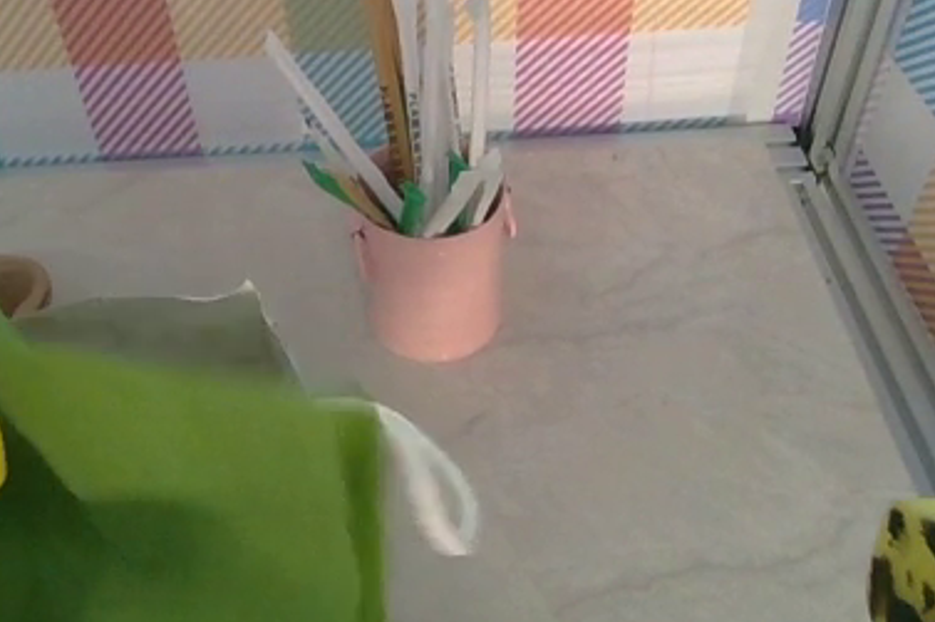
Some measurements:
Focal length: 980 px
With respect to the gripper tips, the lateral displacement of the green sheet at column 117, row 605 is 65 mm to the left.
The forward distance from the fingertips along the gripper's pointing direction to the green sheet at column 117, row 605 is 105 mm.
